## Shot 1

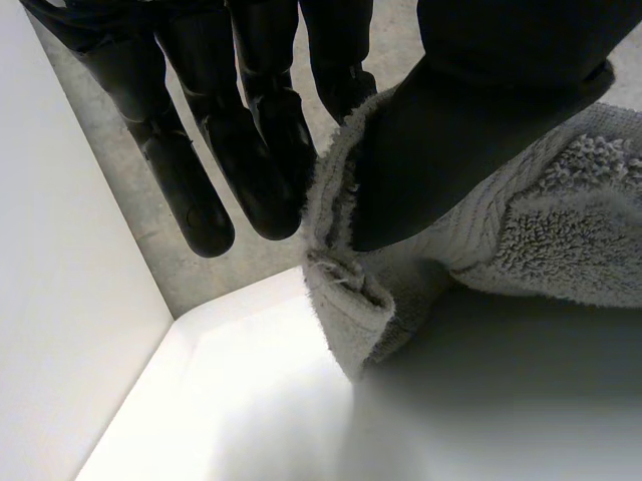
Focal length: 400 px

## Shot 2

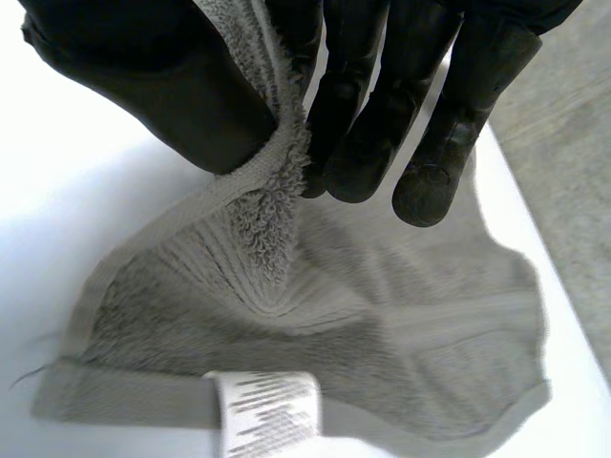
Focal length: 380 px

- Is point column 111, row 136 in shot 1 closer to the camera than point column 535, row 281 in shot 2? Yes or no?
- No
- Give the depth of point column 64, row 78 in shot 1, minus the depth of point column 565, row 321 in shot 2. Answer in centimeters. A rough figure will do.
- 8cm
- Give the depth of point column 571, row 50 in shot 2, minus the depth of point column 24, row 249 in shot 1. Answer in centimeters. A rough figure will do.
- 17cm
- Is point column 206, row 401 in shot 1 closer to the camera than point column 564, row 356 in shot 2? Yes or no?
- Yes
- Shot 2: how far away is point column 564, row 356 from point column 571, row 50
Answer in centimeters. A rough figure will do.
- Approximately 42cm
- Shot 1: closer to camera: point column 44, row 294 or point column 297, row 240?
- Point column 44, row 294
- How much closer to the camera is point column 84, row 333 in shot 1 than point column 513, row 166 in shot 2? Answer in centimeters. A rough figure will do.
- 18cm
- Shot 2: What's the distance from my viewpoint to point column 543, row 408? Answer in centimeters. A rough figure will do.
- Approximately 34cm
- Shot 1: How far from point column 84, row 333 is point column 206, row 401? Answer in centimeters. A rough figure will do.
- Approximately 15cm
